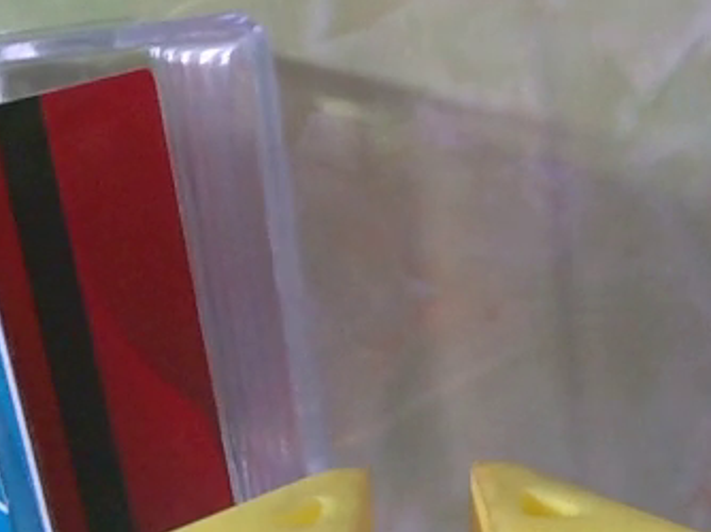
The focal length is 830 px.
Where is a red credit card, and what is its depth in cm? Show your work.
Location: (67, 169)
Edge pixels: (5, 342), (195, 296)
Apparent size = √((195 − 5)² + (342 − 296)²) = 195 px
True size ≈ 2.7 cm
Depth = focal length × true size / apparent size = 830 × 2.7 / 195 = 11.5 cm
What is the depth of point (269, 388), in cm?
17.0
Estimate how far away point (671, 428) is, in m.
0.18
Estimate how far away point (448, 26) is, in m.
0.16
